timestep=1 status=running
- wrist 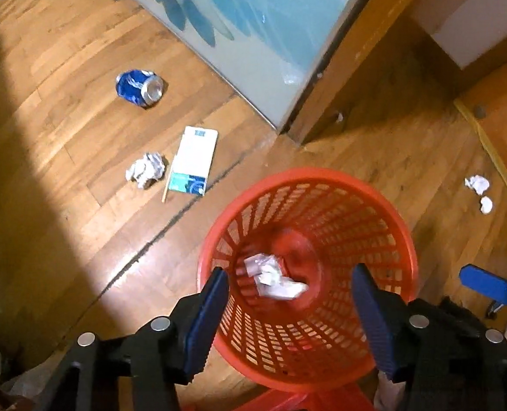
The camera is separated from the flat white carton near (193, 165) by 538 millimeters.
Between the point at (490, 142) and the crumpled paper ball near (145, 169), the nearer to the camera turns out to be the crumpled paper ball near (145, 169).
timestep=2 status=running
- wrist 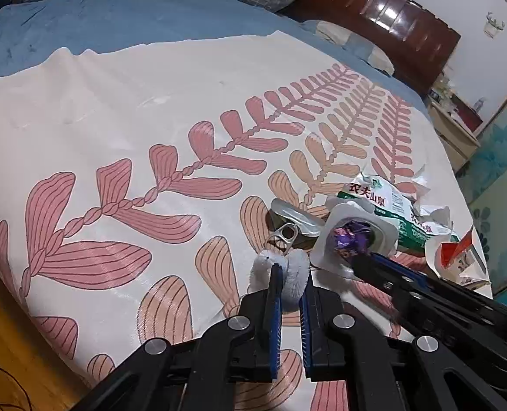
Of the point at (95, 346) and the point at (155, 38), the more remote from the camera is the point at (155, 38).
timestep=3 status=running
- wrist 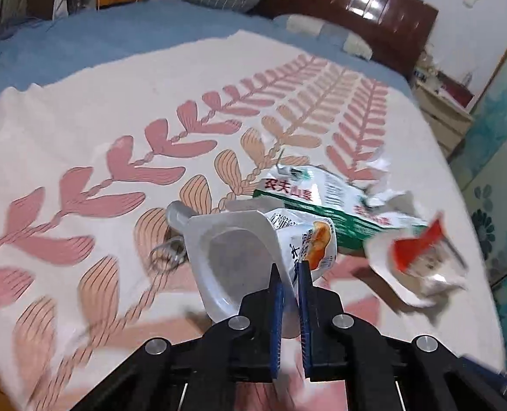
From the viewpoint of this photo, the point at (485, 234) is 931 millimeters away.
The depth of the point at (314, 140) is 416 millimeters.
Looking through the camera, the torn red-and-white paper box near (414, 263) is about 211 millimeters away.
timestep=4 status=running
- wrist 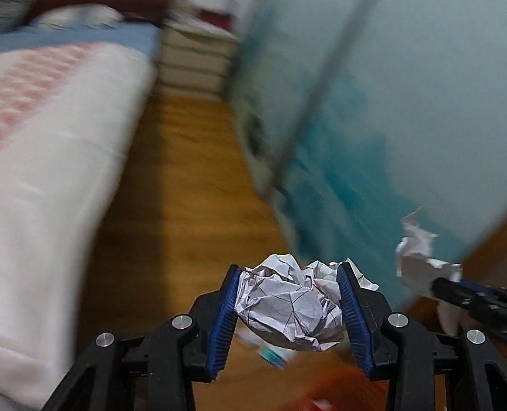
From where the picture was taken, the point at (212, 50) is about 1579 millimeters away.
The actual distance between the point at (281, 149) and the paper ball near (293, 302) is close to 1031 millimeters.
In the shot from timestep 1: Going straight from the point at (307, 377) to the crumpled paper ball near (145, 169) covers 452 millimeters.
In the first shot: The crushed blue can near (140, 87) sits 503 millimeters from the camera.
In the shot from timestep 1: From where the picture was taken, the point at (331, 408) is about 297 millimeters away.
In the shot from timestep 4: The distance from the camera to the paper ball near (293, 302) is 107 millimeters.
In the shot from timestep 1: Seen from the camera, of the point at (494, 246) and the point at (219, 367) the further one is the point at (494, 246).
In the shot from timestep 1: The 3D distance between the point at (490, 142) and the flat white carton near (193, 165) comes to 979 millimeters.
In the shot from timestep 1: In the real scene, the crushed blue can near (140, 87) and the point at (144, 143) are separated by 124 millimeters, point to point.
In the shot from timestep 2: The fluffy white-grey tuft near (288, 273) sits 107 millimeters from the camera.
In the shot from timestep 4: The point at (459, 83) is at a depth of 419 millimeters.
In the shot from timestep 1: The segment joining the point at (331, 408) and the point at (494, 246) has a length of 797 millimeters.
